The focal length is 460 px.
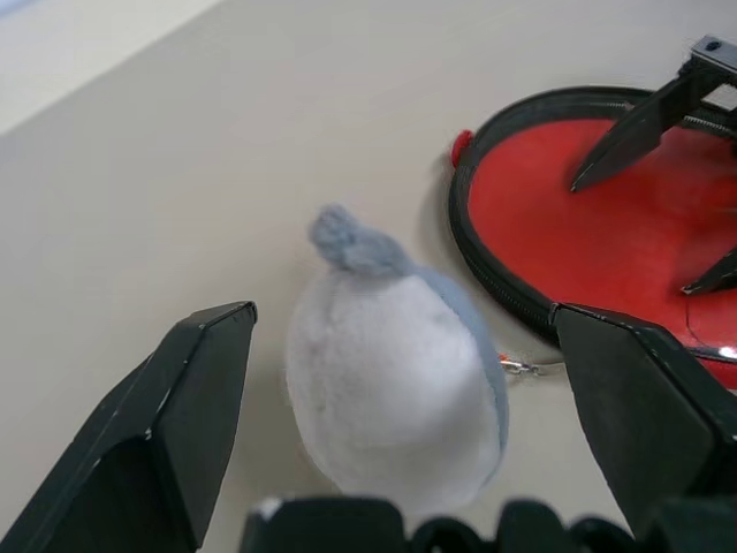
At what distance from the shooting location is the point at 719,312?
0.19 m

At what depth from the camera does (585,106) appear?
0.27 metres

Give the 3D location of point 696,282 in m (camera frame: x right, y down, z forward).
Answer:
(0.145, 0.002, 0.199)

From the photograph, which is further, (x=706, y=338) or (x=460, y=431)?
(x=706, y=338)

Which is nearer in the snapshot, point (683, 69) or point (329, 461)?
point (329, 461)

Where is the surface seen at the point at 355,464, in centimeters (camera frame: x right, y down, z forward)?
(-0.4, 4.7, 11.5)

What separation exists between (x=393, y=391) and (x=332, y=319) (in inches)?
0.95

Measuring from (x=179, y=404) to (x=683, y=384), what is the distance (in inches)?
2.85

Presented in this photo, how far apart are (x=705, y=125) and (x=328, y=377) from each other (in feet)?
0.85

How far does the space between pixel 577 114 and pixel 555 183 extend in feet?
0.19

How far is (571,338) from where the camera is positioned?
9.8cm

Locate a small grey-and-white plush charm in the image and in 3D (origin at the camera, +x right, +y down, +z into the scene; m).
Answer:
[392,368], at (0.005, 0.021, 0.106)

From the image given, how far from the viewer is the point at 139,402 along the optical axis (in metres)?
0.06

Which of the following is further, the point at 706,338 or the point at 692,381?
the point at 706,338

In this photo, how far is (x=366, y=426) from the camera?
0.11 metres

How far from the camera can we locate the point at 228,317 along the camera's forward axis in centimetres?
8.8

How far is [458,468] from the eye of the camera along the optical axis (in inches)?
4.58

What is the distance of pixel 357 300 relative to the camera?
0.379 feet
